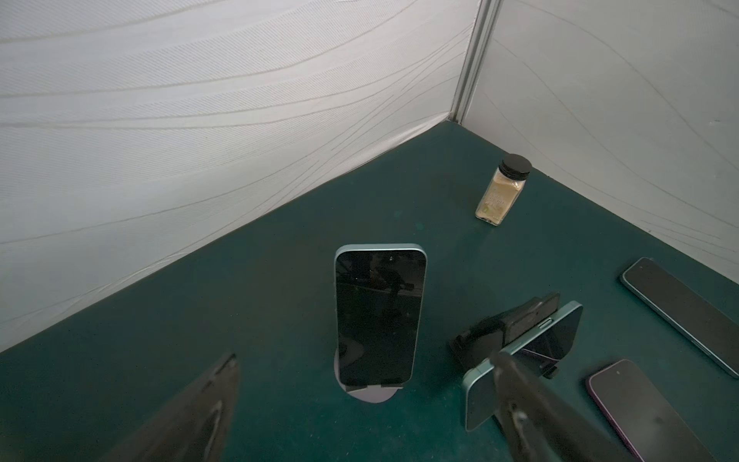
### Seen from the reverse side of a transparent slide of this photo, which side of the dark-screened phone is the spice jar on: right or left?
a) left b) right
a

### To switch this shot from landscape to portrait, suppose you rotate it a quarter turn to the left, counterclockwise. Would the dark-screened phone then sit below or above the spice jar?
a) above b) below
b

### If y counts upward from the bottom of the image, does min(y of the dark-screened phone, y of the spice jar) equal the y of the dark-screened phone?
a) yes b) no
a

